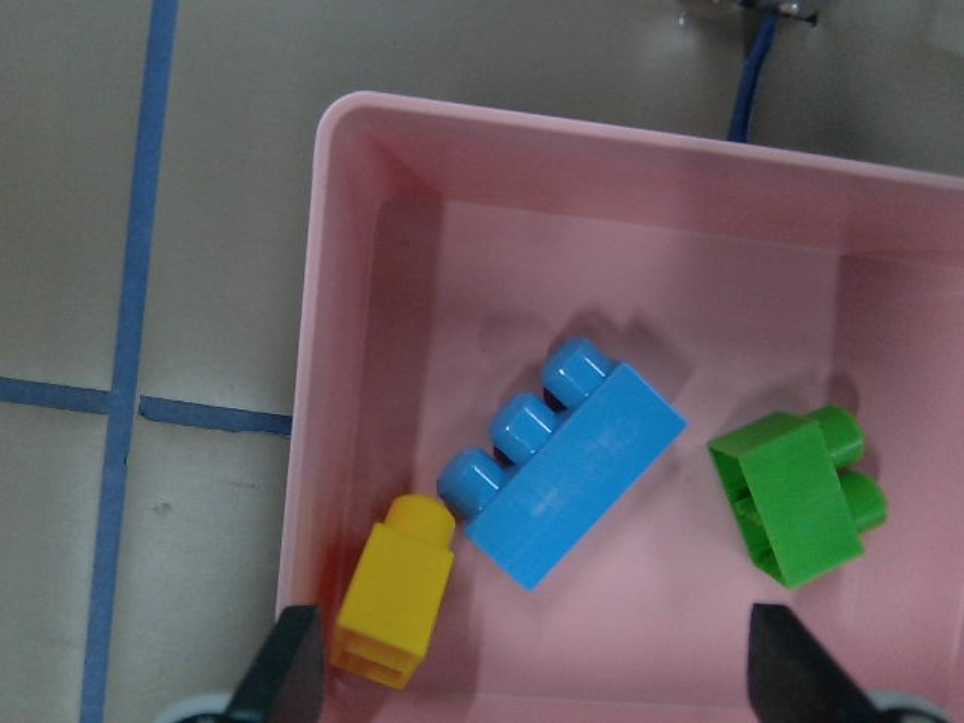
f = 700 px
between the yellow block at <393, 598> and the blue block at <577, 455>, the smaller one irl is the yellow block.
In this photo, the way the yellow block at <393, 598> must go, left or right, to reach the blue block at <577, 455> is right.
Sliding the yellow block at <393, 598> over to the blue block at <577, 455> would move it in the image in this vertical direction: up.
